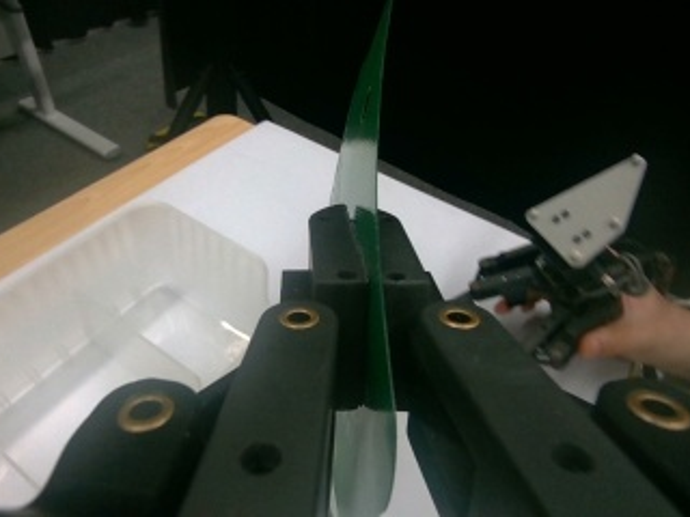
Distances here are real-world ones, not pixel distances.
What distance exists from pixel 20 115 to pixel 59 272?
1.718 metres

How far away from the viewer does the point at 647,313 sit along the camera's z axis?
34.6 cm

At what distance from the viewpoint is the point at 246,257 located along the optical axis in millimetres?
349

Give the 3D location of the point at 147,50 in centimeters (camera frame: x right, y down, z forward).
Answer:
(-90.7, -95.5, 208.9)

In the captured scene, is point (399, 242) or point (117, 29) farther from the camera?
point (117, 29)

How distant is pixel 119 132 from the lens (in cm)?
162.8

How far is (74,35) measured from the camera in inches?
79.58

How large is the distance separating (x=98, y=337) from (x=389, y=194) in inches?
13.86

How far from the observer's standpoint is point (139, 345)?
0.327 meters

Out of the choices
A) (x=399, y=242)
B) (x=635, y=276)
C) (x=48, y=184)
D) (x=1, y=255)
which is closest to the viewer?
(x=399, y=242)

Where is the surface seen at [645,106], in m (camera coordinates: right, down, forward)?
(0.479, -0.243, 0.771)

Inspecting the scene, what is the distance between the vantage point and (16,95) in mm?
1707

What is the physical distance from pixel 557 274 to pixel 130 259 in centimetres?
33.4

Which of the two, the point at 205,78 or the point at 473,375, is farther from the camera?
the point at 205,78

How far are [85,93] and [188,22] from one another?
0.752 m

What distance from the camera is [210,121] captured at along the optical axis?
649 mm

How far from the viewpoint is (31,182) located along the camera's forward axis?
55.22 inches
